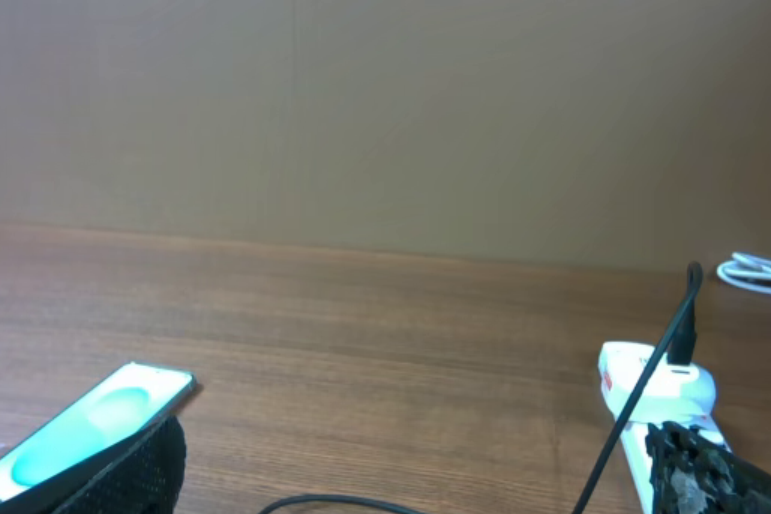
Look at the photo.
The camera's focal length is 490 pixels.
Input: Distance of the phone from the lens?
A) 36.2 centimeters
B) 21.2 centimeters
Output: A)
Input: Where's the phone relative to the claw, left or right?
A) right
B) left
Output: B)
